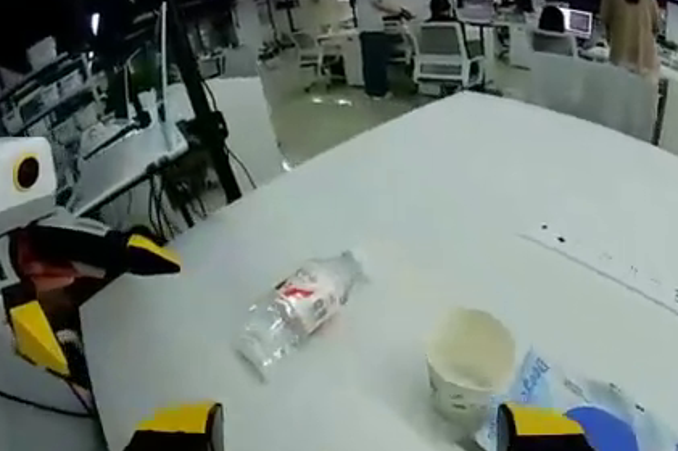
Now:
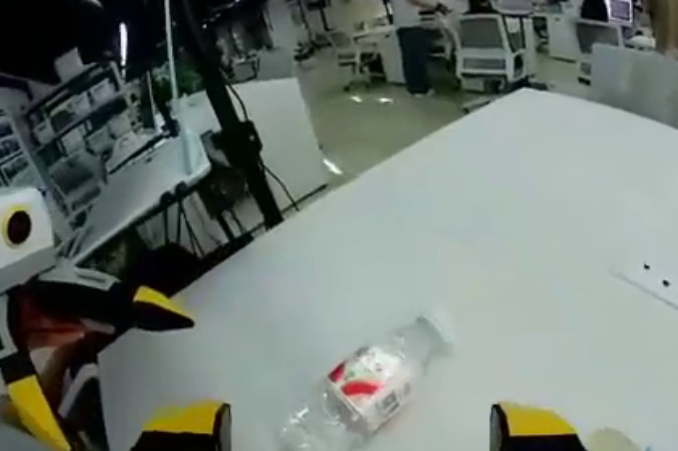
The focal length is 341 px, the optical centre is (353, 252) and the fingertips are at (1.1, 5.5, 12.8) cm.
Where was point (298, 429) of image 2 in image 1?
[249, 336]
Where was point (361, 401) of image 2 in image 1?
[297, 302]
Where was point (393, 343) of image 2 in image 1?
[322, 266]
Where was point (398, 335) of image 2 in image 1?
[326, 262]
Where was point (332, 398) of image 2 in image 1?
[275, 308]
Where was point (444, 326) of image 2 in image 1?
[364, 263]
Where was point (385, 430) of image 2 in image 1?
[319, 335]
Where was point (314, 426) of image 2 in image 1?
[262, 332]
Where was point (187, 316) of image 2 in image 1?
[175, 262]
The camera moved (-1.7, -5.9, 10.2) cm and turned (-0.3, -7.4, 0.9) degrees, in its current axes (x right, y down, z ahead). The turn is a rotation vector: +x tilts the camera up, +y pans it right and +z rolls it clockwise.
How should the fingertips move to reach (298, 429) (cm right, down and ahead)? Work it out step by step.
Same point in image 1: (249, 336)
Lens distortion: too large to triangulate
Depth ≈ 24.4 cm
Right of the camera ≈ -4.4 cm
Down from the camera ≈ 14.2 cm
From the fingertips = (right, down, depth) - fingertips = (-4.4, 14.2, 24.4) - (1.1, 5.5, 12.8) = (-5.5, 8.7, 11.6) cm
If I closed now, would that point be between the fingertips? no
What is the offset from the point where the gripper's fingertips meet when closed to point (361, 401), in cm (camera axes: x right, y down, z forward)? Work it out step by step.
Same point in image 1: (297, 302)
Lens distortion: too large to triangulate
Depth ≈ 22.8 cm
Right of the camera ≈ 0.6 cm
Down from the camera ≈ 10.7 cm
From the fingertips = (right, down, depth) - fingertips = (0.6, 10.7, 22.8) - (1.1, 5.5, 12.8) = (-0.5, 5.2, 10.0) cm
If I closed now, would that point be between the fingertips? no
